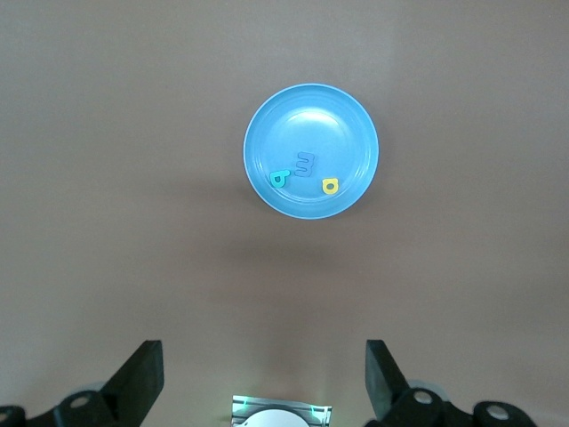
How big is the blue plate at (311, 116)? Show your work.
Actual size: about 19.8 cm
Edges: (243, 151), (379, 151)
Size in the image = 379 - 243 = 136 px
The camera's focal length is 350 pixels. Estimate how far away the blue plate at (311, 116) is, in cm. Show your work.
Distance = focal length * actual size / size in the image = 350 * 19.8 / 136 = 51.0 cm
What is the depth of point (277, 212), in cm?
55.6
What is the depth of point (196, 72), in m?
0.497
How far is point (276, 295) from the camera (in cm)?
60.1
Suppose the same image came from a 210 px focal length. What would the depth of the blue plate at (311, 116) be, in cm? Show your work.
Distance = focal length * actual size / size in the image = 210 * 19.8 / 136 = 30.6 cm
